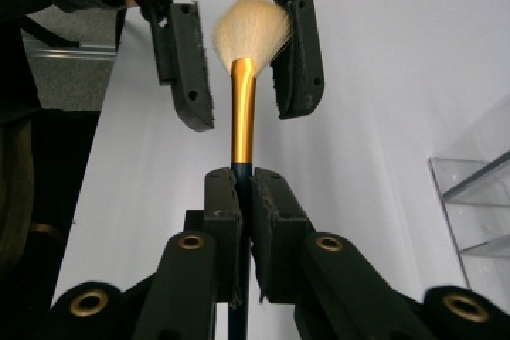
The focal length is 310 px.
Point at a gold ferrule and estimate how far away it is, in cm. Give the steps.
Position in the image: (242, 65)
Opposite edges: (243, 58), (243, 162)
Size in pixels = 162 - 58 = 104 px
True size ≈ 2.9 cm
Distance = focal length × true size / size in pixels = 310 × 2.9 / 104 = 8.6 cm
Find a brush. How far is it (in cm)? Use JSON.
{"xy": [251, 34], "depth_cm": 8.7}
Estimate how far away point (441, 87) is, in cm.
31.0
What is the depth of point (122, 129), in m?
0.275
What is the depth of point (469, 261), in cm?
21.5
